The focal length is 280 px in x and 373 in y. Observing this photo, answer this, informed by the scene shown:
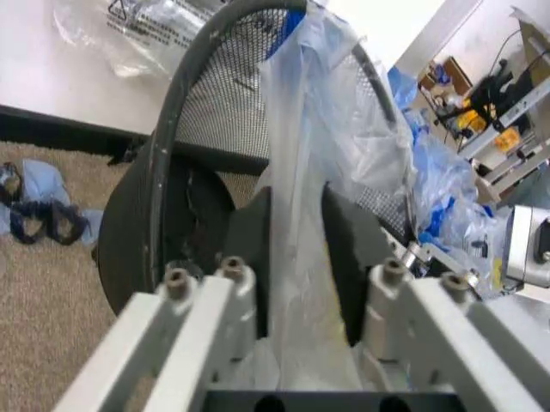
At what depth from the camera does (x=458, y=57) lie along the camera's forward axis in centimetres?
335.3

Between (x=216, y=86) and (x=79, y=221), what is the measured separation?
10.53 inches

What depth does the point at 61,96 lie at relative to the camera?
42.0 centimetres

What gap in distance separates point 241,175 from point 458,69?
3682 millimetres

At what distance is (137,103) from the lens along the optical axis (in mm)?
478

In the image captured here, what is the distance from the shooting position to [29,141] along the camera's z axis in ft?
1.437

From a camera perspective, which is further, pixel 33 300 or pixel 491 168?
pixel 491 168

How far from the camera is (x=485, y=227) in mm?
937

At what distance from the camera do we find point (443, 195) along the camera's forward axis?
970 millimetres

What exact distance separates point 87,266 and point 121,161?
0.521 feet

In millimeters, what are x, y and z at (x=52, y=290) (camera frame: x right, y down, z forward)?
(-302, 86, 384)

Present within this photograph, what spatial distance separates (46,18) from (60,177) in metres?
0.180

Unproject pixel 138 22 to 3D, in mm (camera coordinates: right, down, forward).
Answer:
(-157, -164, 329)

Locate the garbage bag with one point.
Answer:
(296, 172)

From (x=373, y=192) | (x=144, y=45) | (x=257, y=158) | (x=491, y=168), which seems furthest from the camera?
(x=491, y=168)

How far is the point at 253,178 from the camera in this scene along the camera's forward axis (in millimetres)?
745

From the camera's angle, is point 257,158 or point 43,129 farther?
point 257,158

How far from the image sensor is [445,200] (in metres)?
0.977
